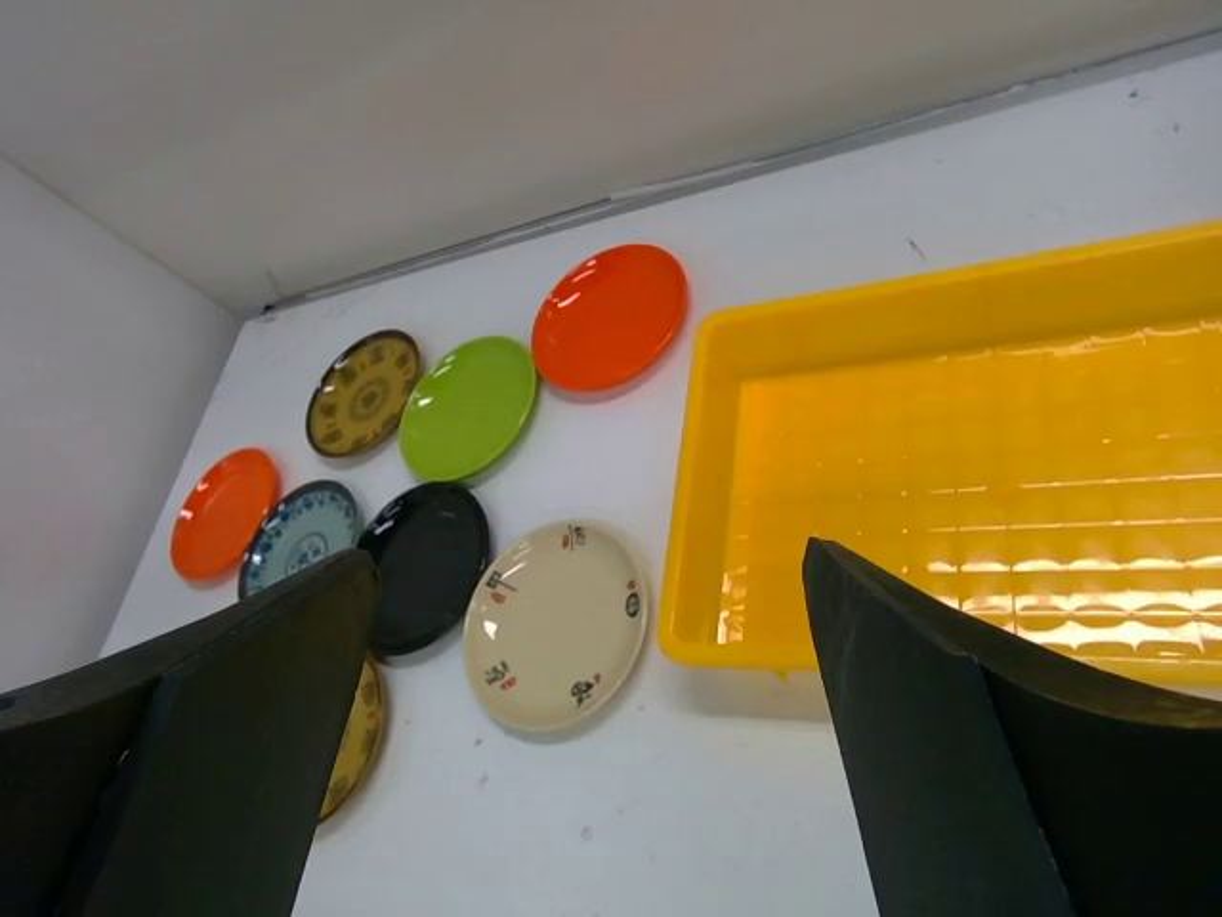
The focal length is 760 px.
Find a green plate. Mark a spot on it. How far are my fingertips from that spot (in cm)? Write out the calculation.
Where the fingertips would meet: at (587, 561), depth: about 14.9 cm
Green plate: at (468, 409), depth: about 68.9 cm
Ahead = object depth - fingertip depth = 68.9 - 14.9 = 54.0 cm
Right of the fingertips: about -12.7 cm
Down from the fingertips: about -6.9 cm
Distance = sqrt(ahead^2 + right^2 + down^2) = sqrt(54.0^2 + (-12.7)^2 + (-6.9)^2) = 55.9 cm
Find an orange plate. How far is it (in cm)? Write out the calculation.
Location: (222, 511)
Edge pixels: (183, 577), (260, 452)
Size in pixels = sqrt((260 - 183)^2 + (577 - 452)^2) = 147 px
Physical size: about 14.9 cm
Depth = focal length * physical size / size in pixels = 760 * 14.9 / 147 = 77.0 cm
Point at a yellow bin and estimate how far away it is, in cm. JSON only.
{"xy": [999, 428], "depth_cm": 45.7}
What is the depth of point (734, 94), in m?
0.629
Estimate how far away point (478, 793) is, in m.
0.514
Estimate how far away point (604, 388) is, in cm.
61.7
